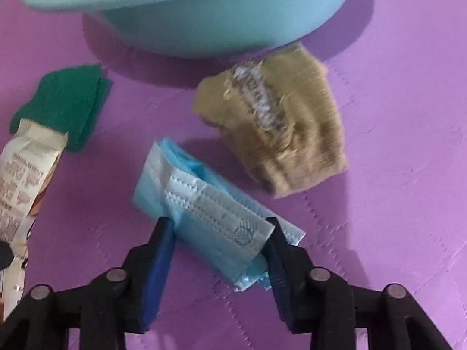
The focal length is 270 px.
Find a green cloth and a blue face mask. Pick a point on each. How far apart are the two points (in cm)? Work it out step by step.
Green cloth: pixel (68, 98), depth ≈ 16.6 cm
Blue face mask: pixel (214, 217), depth ≈ 10.6 cm
Difference in the image plane ≈ 12.5 cm
Depth difference = 16.6 - 10.6 = 6.0 cm
Total distance = sqrt(difference in the image plane^2 + depth difference^2) = sqrt(12.5^2 + 6.0^2) = 13.9 cm
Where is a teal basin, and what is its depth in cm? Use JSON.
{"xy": [241, 3], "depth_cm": 9.8}
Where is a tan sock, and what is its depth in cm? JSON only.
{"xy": [272, 108], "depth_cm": 11.2}
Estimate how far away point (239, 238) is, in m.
0.100
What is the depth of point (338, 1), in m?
0.129
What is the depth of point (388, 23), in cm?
15.8
